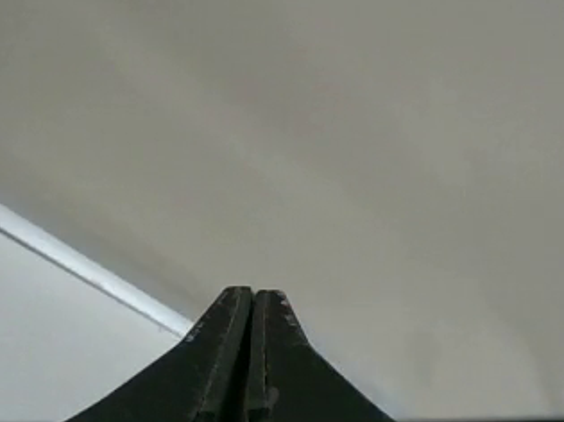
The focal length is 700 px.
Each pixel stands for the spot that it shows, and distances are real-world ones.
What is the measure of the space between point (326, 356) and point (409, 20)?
39.2 centimetres

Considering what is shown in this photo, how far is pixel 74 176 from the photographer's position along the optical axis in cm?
55.1

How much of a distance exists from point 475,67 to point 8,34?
0.991ft

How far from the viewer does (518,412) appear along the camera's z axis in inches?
29.63

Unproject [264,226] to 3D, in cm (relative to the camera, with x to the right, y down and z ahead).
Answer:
(-1.5, 1.3, 57.1)

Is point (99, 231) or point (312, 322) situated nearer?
point (99, 231)

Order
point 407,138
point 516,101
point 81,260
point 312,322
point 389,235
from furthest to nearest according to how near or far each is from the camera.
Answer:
point 312,322, point 81,260, point 389,235, point 407,138, point 516,101

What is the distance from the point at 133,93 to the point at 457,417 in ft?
1.709

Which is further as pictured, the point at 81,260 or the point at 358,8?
the point at 81,260

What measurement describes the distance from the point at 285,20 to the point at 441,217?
20.3 centimetres

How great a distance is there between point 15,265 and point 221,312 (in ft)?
1.585

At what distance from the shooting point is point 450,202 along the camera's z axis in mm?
527

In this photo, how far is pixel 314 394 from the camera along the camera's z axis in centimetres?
8.6

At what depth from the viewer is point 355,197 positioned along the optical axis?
534 millimetres

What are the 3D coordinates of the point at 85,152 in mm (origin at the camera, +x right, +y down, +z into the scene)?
(-150, -44, 530)

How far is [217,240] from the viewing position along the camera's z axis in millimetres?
589

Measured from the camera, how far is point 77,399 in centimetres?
55.1

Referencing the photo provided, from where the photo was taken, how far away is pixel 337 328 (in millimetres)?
668

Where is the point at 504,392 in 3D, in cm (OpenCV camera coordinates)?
(23.2, 19.0, 72.6)

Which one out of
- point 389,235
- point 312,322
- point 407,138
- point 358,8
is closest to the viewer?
point 358,8

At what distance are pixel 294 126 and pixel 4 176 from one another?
0.244m

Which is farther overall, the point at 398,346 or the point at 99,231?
the point at 398,346

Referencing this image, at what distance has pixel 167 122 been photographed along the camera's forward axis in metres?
0.498
